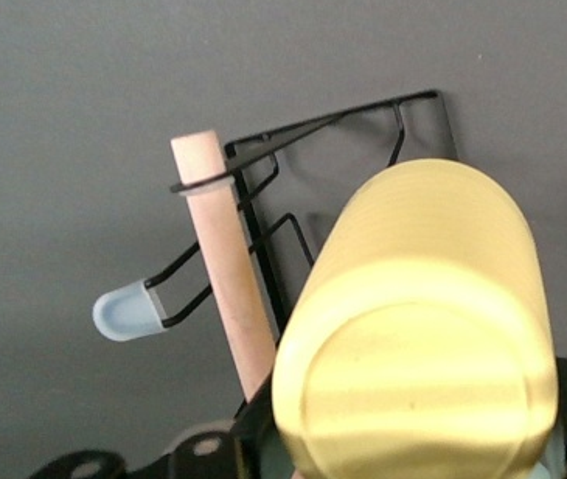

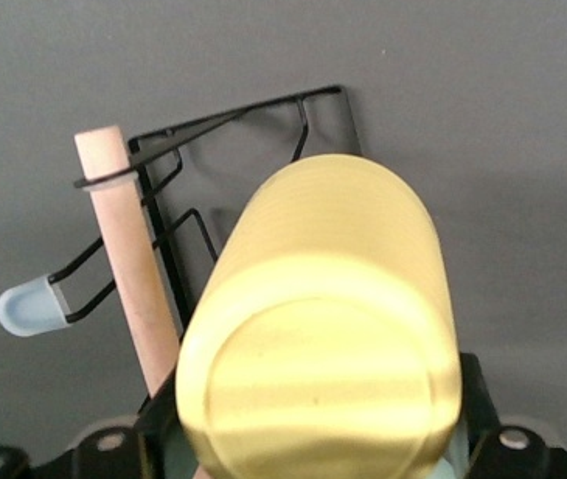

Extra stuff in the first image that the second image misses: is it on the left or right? left
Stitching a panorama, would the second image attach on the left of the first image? no
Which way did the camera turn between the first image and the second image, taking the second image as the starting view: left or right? left
